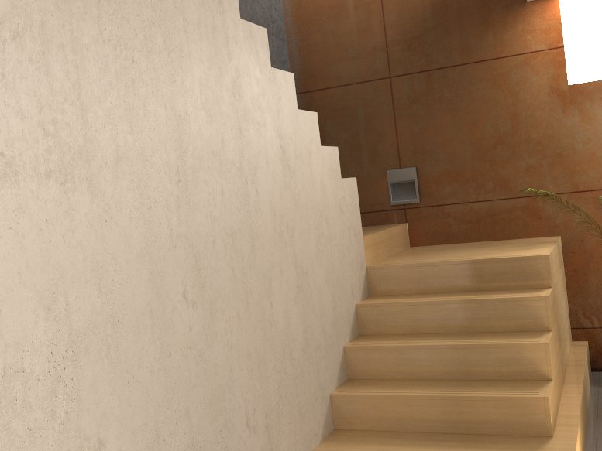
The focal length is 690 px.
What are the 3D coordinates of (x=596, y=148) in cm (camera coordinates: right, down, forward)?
(195, -50, 446)

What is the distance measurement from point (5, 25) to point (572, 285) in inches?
155

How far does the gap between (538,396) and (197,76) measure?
202cm

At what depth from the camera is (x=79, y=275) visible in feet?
6.41

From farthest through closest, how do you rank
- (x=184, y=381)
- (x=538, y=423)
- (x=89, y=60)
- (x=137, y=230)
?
(x=538, y=423) > (x=184, y=381) > (x=137, y=230) > (x=89, y=60)

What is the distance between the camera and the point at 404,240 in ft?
16.1

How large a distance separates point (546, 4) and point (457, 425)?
288 cm

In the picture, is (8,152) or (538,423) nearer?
(8,152)

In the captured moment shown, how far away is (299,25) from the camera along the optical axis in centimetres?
525

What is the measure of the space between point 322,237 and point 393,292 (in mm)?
757

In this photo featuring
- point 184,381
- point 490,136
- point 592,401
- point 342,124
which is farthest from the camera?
point 342,124

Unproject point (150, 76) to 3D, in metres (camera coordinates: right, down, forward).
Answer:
(-0.51, -0.51, 2.33)

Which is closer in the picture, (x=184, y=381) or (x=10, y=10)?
(x=10, y=10)

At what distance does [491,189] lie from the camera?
4.77m

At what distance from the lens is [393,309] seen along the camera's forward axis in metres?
3.83

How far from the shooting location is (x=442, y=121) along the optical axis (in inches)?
191

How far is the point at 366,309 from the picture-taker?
3895mm

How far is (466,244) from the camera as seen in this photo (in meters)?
4.74

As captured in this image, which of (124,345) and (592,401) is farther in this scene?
(592,401)

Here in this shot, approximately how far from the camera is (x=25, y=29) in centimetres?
184

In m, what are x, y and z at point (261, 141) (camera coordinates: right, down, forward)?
(-0.17, -0.37, 3.03)

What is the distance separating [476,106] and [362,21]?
1.07 metres

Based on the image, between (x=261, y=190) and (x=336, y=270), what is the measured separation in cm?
89
